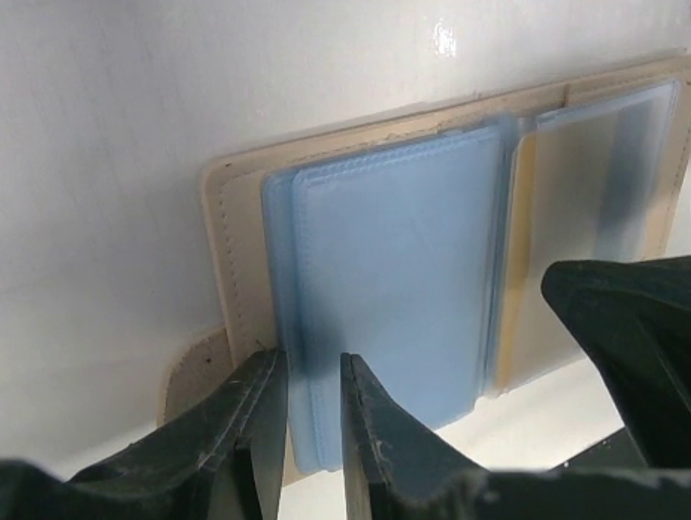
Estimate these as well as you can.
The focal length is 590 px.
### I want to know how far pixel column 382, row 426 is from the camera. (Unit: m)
0.091

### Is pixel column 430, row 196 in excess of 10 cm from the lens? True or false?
True

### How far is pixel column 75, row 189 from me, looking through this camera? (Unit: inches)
4.3

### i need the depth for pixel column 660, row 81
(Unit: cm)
17.5

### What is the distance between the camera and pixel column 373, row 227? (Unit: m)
0.144

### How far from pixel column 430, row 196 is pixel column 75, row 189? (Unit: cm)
8.3

